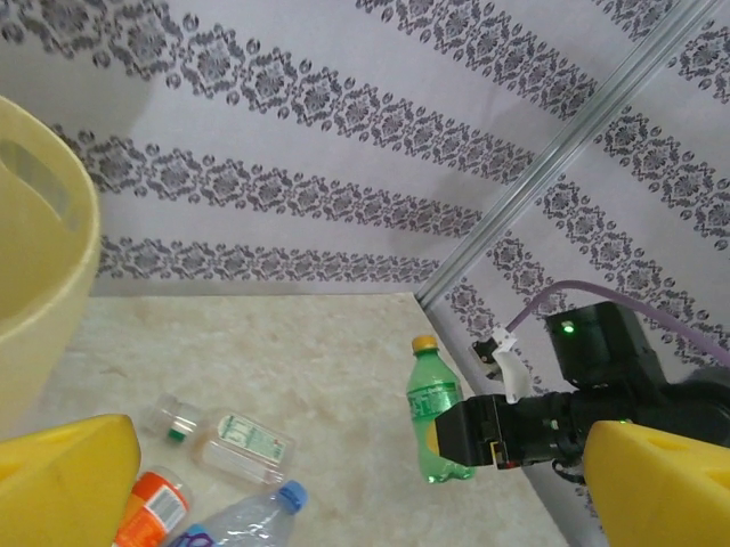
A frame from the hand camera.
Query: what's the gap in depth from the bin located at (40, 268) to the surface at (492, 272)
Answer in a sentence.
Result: Subtracting the depth of the bin located at (40, 268) from that of the surface at (492, 272) gives 52.5cm.
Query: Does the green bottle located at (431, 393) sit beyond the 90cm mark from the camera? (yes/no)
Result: no
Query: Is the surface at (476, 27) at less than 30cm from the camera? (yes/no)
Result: no
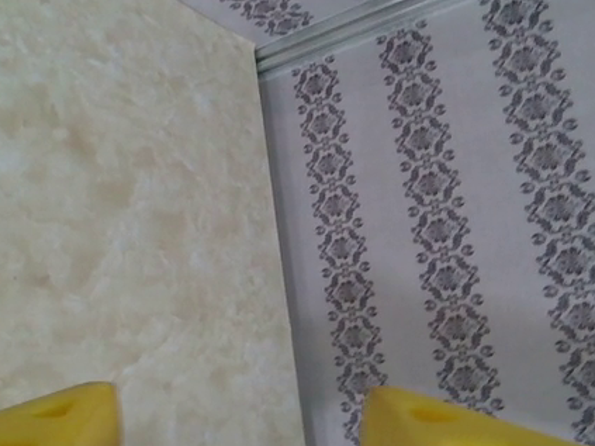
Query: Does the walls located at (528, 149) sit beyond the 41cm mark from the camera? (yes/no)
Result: yes
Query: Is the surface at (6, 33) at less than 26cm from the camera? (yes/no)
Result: no
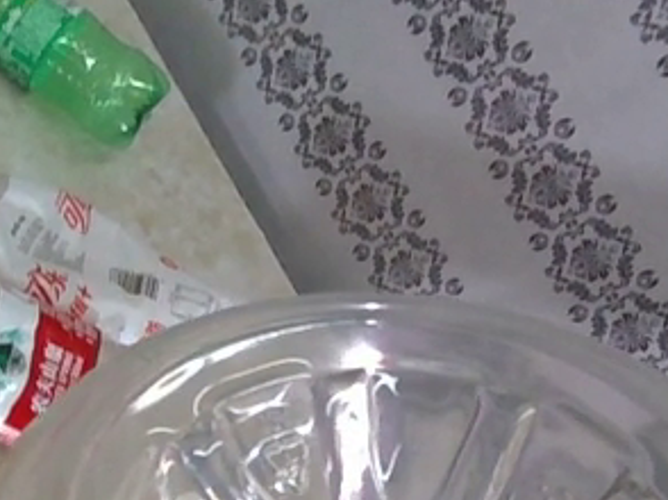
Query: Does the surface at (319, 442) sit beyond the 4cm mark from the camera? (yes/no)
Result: yes
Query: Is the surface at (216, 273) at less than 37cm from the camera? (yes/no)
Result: no
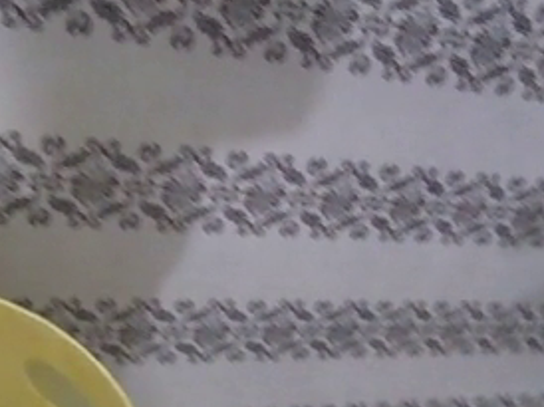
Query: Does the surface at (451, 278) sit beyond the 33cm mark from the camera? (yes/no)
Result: yes
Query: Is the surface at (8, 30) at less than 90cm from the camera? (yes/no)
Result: yes
